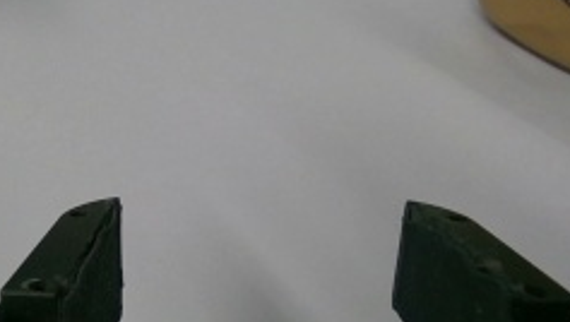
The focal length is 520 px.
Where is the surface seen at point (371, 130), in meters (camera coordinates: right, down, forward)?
(0.030, -0.010, 0.192)

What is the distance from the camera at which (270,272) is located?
0.532ft

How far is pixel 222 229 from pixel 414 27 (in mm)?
115

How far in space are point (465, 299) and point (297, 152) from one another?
4.51 inches

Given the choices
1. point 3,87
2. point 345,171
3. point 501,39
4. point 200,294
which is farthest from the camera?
point 3,87

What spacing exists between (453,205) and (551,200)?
0.03m

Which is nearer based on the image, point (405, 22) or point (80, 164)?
point (80, 164)

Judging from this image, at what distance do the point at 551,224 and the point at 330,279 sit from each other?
6.5 cm

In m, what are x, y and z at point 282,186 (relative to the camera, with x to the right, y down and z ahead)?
(-0.001, 0.009, 0.182)

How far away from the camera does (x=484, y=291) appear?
0.08 meters

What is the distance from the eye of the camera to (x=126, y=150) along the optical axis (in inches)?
7.96

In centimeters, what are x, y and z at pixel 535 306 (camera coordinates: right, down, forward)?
(3.1, 1.9, 7.0)

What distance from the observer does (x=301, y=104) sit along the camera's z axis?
0.671 ft

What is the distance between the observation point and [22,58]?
0.820 feet

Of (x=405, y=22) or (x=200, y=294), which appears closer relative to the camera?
(x=200, y=294)

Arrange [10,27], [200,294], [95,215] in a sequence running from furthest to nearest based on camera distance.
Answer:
[10,27]
[200,294]
[95,215]

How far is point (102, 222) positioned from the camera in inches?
3.40

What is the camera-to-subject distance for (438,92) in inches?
7.85

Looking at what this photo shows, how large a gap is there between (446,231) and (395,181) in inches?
3.53

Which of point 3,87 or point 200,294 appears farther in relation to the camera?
point 3,87

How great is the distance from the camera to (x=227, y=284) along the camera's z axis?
0.16 meters

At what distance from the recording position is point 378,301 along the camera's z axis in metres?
0.15

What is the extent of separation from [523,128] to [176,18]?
156 millimetres
